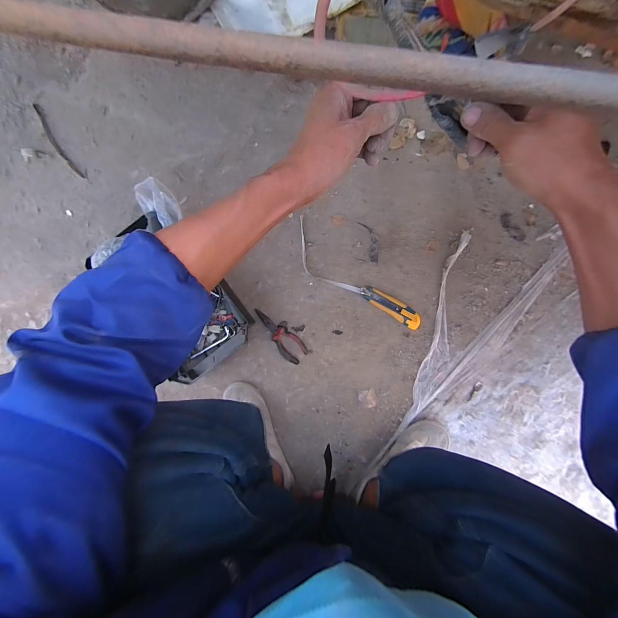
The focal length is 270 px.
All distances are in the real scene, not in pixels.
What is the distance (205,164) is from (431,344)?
0.702m

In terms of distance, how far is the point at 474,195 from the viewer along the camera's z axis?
655mm

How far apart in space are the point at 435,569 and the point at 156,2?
3.696ft

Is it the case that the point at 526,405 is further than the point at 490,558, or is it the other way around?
the point at 526,405

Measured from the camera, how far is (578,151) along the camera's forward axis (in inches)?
8.50

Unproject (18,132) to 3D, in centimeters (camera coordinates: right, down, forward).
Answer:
(-75.1, -45.6, 69.7)

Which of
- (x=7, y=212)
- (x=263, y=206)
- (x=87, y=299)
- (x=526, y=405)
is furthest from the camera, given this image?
(x=7, y=212)

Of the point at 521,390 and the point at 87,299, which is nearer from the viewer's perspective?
the point at 87,299

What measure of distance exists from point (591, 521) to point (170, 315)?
44.9cm

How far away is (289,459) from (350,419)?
0.172m

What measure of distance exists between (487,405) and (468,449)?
4.31 inches

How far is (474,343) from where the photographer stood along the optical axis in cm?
64.1

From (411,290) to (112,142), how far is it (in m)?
0.833

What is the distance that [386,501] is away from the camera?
486mm

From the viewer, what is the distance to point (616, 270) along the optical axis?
0.224 metres

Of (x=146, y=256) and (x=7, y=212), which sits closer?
(x=146, y=256)

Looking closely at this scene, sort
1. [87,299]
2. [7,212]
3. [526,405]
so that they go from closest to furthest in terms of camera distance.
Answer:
1. [87,299]
2. [526,405]
3. [7,212]

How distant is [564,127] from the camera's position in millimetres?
212

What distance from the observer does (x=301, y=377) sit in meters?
0.639

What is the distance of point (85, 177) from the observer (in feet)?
2.231

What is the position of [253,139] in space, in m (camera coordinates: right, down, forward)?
(-0.136, -0.416, 0.664)

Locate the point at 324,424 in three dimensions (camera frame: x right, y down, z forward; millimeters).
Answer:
(36, 272, 633)

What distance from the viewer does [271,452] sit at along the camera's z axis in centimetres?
55.1
